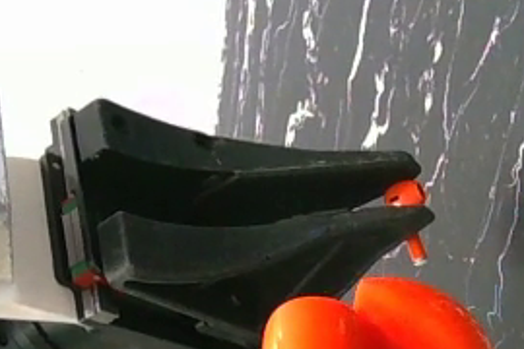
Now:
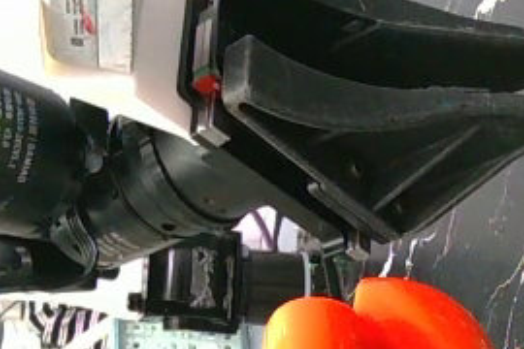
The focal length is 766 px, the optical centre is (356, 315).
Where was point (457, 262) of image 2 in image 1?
out of view
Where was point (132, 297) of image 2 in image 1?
out of view
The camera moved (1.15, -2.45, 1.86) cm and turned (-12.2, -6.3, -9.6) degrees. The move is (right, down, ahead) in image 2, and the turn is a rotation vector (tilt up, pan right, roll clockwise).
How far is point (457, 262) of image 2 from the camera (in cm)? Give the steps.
Match in image 1: out of view, so can't triangulate
Depth by eye ~ 36.4 cm
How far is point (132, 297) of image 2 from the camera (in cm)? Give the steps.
Match in image 1: out of view, so can't triangulate
Depth by eye ~ 54.8 cm
